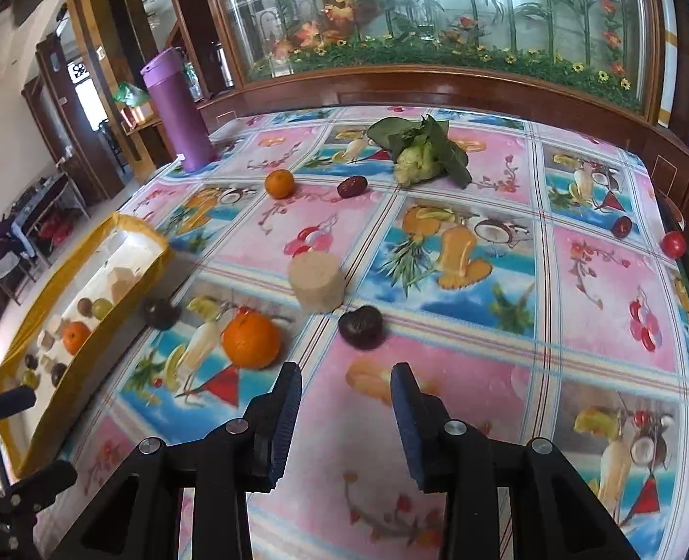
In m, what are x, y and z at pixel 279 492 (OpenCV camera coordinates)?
(-0.034, 0.111, 0.124)

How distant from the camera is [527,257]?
0.200 m

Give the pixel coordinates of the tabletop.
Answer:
(466, 386)

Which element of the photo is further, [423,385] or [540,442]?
[423,385]

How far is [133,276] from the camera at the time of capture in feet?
0.796

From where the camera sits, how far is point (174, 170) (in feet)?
1.486

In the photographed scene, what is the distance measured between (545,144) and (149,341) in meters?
0.473

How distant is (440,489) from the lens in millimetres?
62

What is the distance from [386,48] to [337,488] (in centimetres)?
127.8

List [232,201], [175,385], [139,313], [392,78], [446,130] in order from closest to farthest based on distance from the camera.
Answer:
[175,385] → [139,313] → [446,130] → [232,201] → [392,78]

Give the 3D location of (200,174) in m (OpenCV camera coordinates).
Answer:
(-0.226, -0.169, 0.412)

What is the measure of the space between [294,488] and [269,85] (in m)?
1.426

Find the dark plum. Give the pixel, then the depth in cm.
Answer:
(360, 327), 16.4 cm

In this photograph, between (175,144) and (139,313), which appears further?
(175,144)

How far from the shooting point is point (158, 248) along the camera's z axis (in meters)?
0.259

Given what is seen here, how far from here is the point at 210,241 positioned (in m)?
0.280

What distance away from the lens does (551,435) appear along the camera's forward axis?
4.59 inches

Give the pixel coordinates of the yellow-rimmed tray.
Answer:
[85,352]

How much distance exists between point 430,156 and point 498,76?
88.9 centimetres

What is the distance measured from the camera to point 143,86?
4.312 ft
